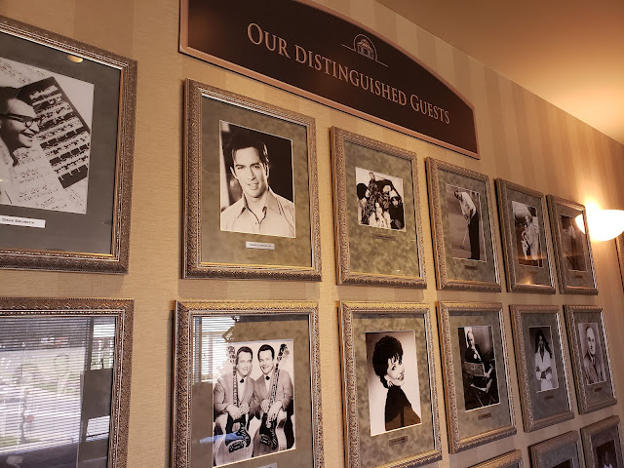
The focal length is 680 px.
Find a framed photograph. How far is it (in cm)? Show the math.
Pixel: (250, 189)
Edge pixels: (226, 92), (267, 277)
Span in the image = √((267 − 226)² + (277 − 92)²) = 189 px
Actual span ≈ 42.8 cm
Distance = focal length × actual span ÷ span in the image = 680 × 42.8 ÷ 189 = 154.0 cm
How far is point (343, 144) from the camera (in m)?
1.755
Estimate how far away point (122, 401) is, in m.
1.306
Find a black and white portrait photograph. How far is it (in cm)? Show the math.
Pixel: (255, 182)
Edge pixels: (244, 127), (267, 235)
Span in the image = √((267 − 244)² + (235 − 127)²) = 110 px
Actual span ≈ 25.2 cm
Distance = focal length × actual span ÷ span in the image = 680 × 25.2 ÷ 110 = 155.8 cm
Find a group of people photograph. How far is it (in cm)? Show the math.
Pixel: (379, 200)
Edge pixels: (364, 169), (395, 230)
Span in the image = √((395 − 364)² + (230 − 169)²) = 68 px
Actual span ≈ 18.2 cm
Distance = focal length × actual span ÷ span in the image = 680 × 18.2 ÷ 68 = 182.0 cm
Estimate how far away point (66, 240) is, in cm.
129.7
